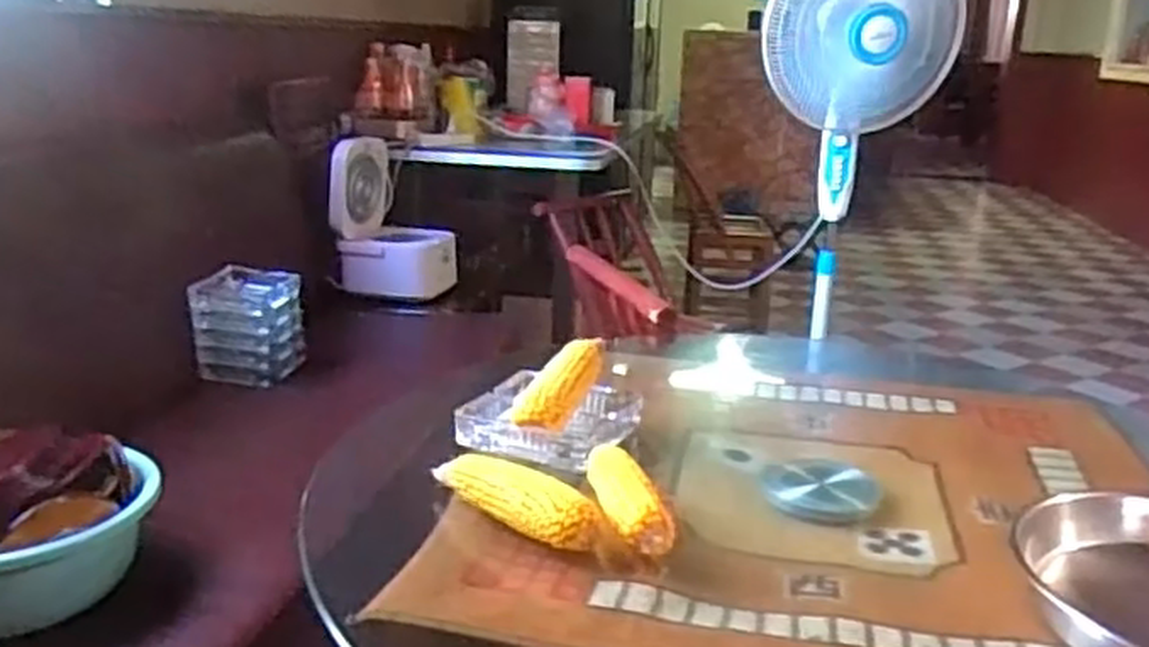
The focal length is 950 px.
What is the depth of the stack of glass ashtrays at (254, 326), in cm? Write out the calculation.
Edge pixels: (244, 266), (244, 386)
Physical size ≈ 21.9 cm
Size in the image = 386 − 266 = 120 px
Distance = focal length × physical size ÷ size in the image = 950 × 21.9 ÷ 120 = 173.4 cm
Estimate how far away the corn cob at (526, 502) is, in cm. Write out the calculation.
Edge pixels: (432, 469), (596, 539)
Physical size ≈ 15.2 cm
Size in the image = √((596 − 432)² + (539 − 469)²) = 178 px
Distance = focal length × physical size ÷ size in the image = 950 × 15.2 ÷ 178 = 81.1 cm
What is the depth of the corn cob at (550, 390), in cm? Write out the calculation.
Edge pixels: (602, 339), (525, 426)
Physical size ≈ 12.0 cm
Size in the image = √((602 − 525)² + (426 − 339)²) = 116 px
Distance = focal length × physical size ÷ size in the image = 950 × 12.0 ÷ 116 = 98.3 cm
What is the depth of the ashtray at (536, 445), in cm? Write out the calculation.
Edge pixels: (464, 403), (630, 438)
Physical size ≈ 17.6 cm
Size in the image = √((630 − 464)² + (438 − 403)²) = 170 px
Distance = focal length × physical size ÷ size in the image = 950 × 17.6 ÷ 170 = 98.4 cm
